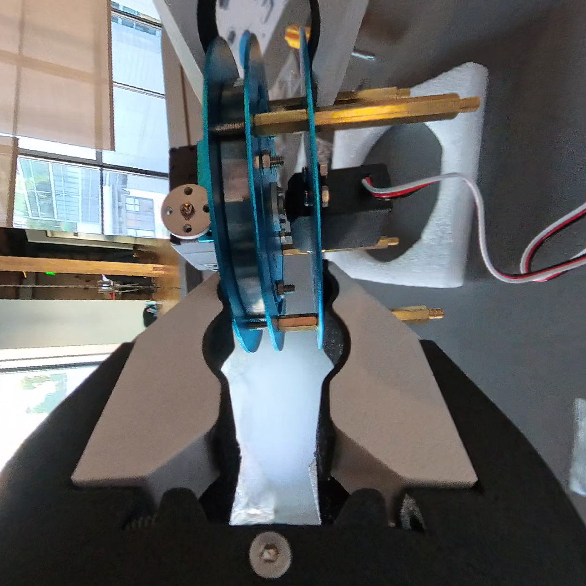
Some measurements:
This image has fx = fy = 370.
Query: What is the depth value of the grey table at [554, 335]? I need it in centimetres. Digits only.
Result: 16.9
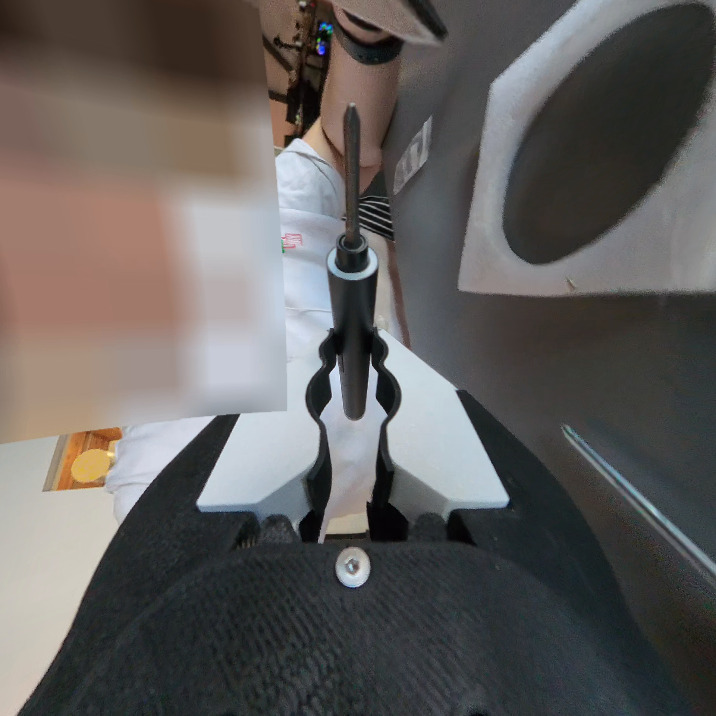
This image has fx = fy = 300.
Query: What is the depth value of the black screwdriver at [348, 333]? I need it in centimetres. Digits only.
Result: 11.6
